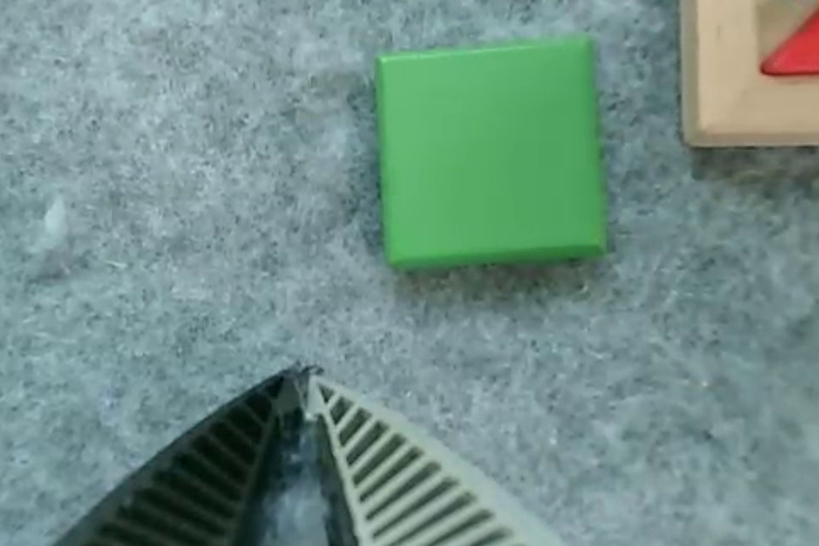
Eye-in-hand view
> I'm wondering whether the green square @ (x=491, y=152) is less wide than 0.06 m.
A: Yes B: No
A
> Estimate how far from the lens the green square @ (x=491, y=152) is.
A: 0.264 m B: 0.179 m C: 0.083 m D: 0.122 m
D
